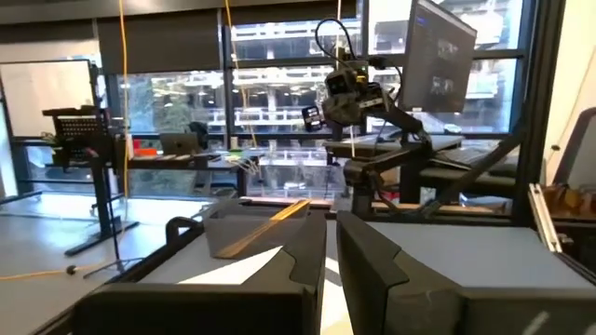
Tell me how far into the scene the spot at pixel [195, 106] sits, measured from the camera. 10.8 ft
Depth to the spot at pixel [24, 189], please. 12.2 ft
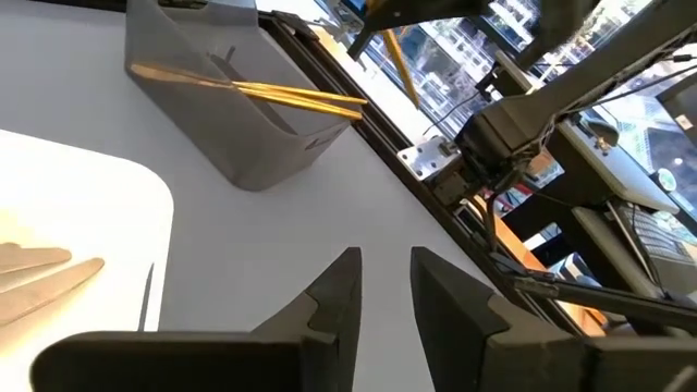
Tell me how far into the scene the spot at pixel [222, 294] sits, measured from the camera. 0.8 ft
Depth to the spot at pixel [663, 239], please. 2.7 ft
